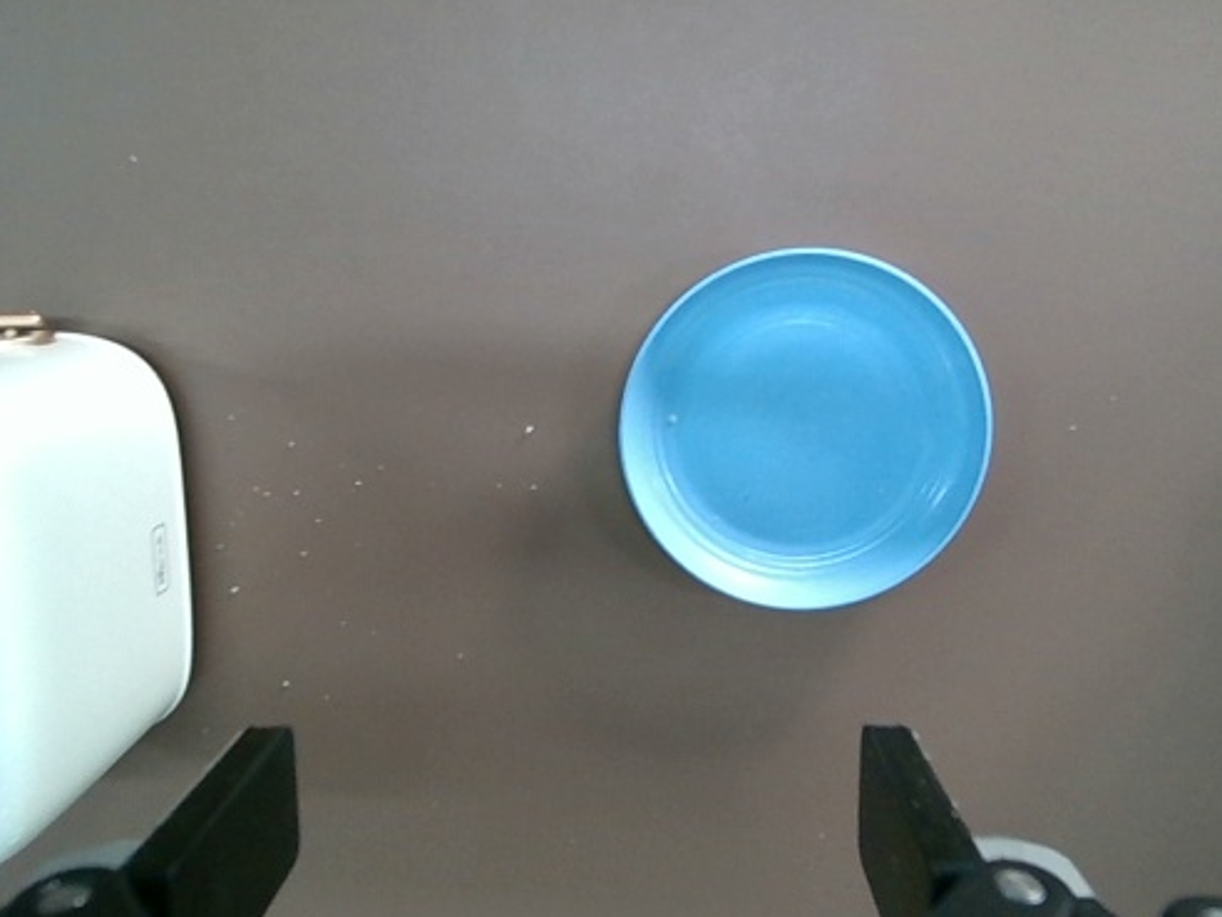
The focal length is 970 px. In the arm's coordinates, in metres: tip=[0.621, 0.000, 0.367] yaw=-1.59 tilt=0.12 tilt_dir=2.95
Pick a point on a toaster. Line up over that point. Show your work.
Toaster: pixel (13, 498)
Spot straight below the gripper: (636, 364)
Error right in the picture ≈ -0.257 m
Error up in the picture ≈ -0.030 m
Picture right, in the arm's axes = (cos(yaw), sin(yaw)) = (cos(-1.59), sin(-1.59)) = (-0.019, -1.000)
Picture up, in the arm's axes = (-sin(yaw), cos(yaw)) = (1.000, -0.019)
Move = error right · picture right + error up · picture up = -0.257 · (-0.019, -1.000) + (-0.030) · (1.000, -0.019) = (-0.025, 0.258) m
Goal = tip + move = (0.621, 0.000) + (-0.025, 0.258) = (0.596, 0.258) m
Distance to move = √((-0.025)² + 0.258²) = 0.259 m
Lined up before moving (within 0.02 m)? 0.259 ≥ 0.02, so no
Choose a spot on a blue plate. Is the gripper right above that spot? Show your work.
Blue plate: pixel (808, 398)
Spot straight below the gripper: (636, 364)
Error right in the picture ≈ 0.093 m
Error up in the picture ≈ -0.023 m
Picture right, in the arm's axes = (cos(yaw), sin(yaw)) = (cos(-1.59), sin(-1.59)) = (-0.019, -1.000)
Picture up, in the arm's axes = (-sin(yaw), cos(yaw)) = (1.000, -0.019)
Move = error right · picture right + error up · picture up = 0.093 · (-0.019, -1.000) + (-0.023) · (1.000, -0.019) = (-0.025, -0.093) m
Goal = tip + move = (0.621, 0.000) + (-0.025, -0.093) = (0.596, -0.093) m
Distance to move = √((-0.025)² + (-0.093)²) = 0.096 m
Lined up (within 0.02 m)? 0.096 ≥ 0.02, so no
